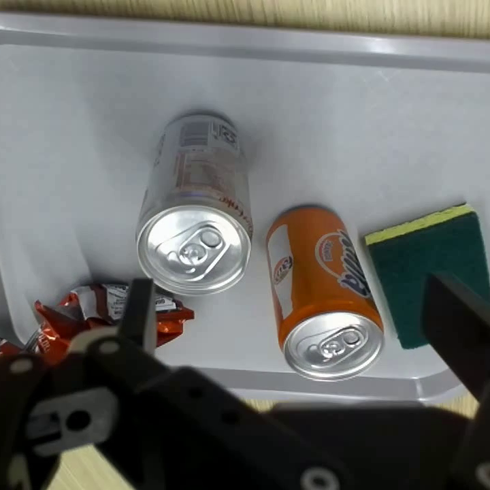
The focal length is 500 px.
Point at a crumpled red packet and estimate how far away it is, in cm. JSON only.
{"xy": [56, 334], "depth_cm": 33.1}
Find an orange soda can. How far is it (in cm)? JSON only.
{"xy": [311, 266], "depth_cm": 27.8}
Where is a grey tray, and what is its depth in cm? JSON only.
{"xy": [273, 41], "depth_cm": 25.8}
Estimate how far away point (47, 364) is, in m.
0.111
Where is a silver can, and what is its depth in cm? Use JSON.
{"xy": [202, 164], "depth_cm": 24.5}
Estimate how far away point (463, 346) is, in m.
0.137
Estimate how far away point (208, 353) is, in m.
0.411
